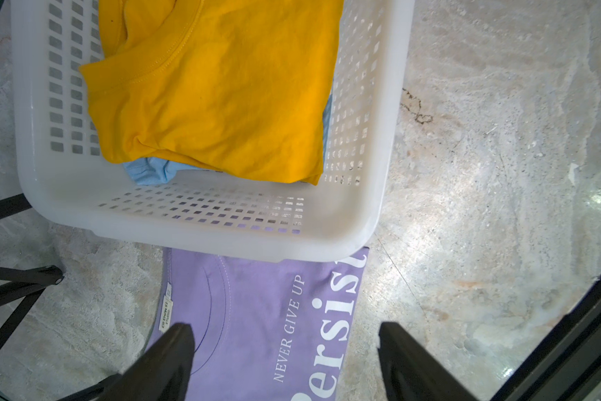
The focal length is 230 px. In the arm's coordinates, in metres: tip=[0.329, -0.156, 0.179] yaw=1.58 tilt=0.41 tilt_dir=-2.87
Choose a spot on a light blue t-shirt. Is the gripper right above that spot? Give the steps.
Light blue t-shirt: pixel (147, 172)
Where the gripper would land: (303, 235)
Error right in the picture ≈ -0.152 m
Error up in the picture ≈ 0.065 m
Picture right, in the arm's axes = (cos(yaw), sin(yaw)) = (cos(1.58), sin(1.58)) = (-0.009, 1.000)
Picture up, in the arm's axes = (-sin(yaw), cos(yaw)) = (-1.000, -0.009)
Move = error right × picture right + error up × picture up = -0.152 × (-0.009, 1.000) + 0.065 × (-1.000, -0.009) = (-0.064, -0.153) m
Goal = tip + move = (0.329, -0.156) + (-0.064, -0.153) = (0.265, -0.309) m
Length of the move = √((-0.064)² + (-0.153)²) = 0.166 m
Lined up (within 0.02 m)? 0.166 ≥ 0.02, so no
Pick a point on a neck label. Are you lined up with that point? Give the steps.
Neck label: pixel (166, 311)
Where the gripper would land: (303, 235)
Error right in the picture ≈ -0.156 m
Error up in the picture ≈ -0.083 m
Picture right, in the arm's axes = (cos(yaw), sin(yaw)) = (cos(1.58), sin(1.58)) = (-0.009, 1.000)
Picture up, in the arm's axes = (-sin(yaw), cos(yaw)) = (-1.000, -0.009)
Move = error right × picture right + error up × picture up = -0.156 × (-0.009, 1.000) + (-0.083) × (-1.000, -0.009) = (0.084, -0.155) m
Goal = tip + move = (0.329, -0.156) + (0.084, -0.155) = (0.413, -0.311) m
Length of the move = √(0.084² + (-0.155)²) = 0.176 m
Lined up (within 0.02 m)? 0.176 ≥ 0.02, so no
